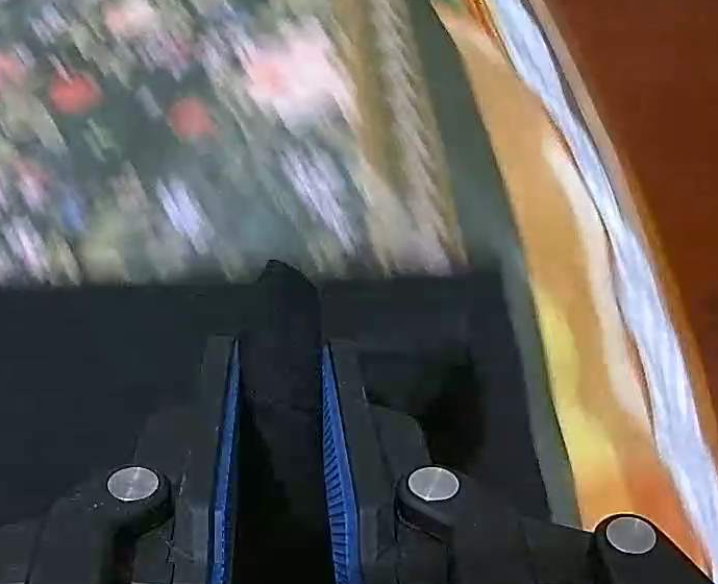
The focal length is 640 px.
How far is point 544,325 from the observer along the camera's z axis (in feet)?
0.868

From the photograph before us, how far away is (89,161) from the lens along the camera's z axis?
307mm

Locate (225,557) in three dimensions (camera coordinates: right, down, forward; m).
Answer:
(-0.014, 0.031, 0.069)

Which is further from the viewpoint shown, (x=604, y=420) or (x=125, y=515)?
(x=604, y=420)

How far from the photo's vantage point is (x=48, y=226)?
0.290 meters

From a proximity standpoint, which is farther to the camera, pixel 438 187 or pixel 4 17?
pixel 4 17

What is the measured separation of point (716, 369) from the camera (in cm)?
78.2

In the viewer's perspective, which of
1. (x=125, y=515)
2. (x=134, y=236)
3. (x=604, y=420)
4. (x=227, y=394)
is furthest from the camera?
(x=134, y=236)

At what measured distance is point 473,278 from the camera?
272mm

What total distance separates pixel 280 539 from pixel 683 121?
1.072 meters

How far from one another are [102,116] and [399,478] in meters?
0.306

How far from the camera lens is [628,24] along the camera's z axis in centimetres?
106.4

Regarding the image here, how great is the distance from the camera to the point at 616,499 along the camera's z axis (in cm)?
22.8

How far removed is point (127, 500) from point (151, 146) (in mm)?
263

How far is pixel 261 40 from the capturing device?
0.319m

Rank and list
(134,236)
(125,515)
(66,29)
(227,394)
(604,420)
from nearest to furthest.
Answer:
(125,515)
(227,394)
(604,420)
(134,236)
(66,29)

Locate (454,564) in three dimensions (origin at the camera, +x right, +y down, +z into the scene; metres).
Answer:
(0.011, 0.030, 0.067)

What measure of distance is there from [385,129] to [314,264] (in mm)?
76

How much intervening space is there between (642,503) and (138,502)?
8.68 inches

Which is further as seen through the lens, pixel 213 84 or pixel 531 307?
pixel 213 84

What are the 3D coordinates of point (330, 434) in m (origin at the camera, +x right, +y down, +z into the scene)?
(-0.004, 0.022, 0.096)

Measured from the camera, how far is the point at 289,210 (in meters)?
0.285

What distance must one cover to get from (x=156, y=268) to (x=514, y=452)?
0.556 feet
